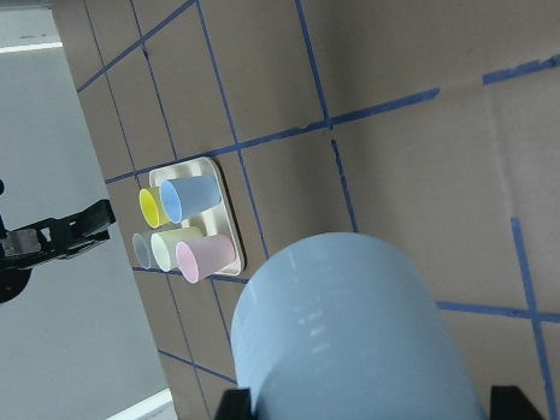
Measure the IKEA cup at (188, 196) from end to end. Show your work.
Real size: about 9.6 cm
Edges: (163, 203), (219, 189)
Apparent size = sqrt((219 - 163)^2 + (203 - 189)^2) = 58 px
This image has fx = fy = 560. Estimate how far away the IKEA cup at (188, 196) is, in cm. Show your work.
Distance from the camera = focal length * real size / apparent size = 560 * 9.6 / 58 = 92.7 cm
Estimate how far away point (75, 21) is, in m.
1.27
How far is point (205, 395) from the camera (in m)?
1.35
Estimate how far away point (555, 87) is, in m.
0.47
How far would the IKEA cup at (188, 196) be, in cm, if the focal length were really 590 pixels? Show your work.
Distance from the camera = focal length * real size / apparent size = 590 * 9.6 / 58 = 97.7 cm
